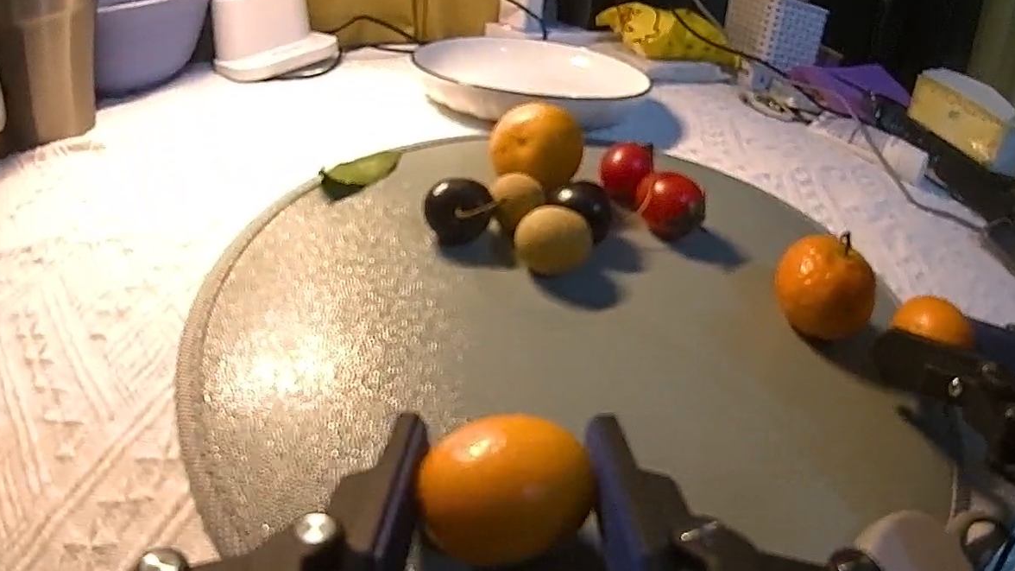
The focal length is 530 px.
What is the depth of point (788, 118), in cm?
43.6
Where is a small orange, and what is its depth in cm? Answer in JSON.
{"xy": [505, 490], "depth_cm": 9.1}
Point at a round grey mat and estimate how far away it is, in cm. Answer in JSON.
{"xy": [300, 347], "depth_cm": 15.8}
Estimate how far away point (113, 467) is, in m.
0.11
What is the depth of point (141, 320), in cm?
15.7
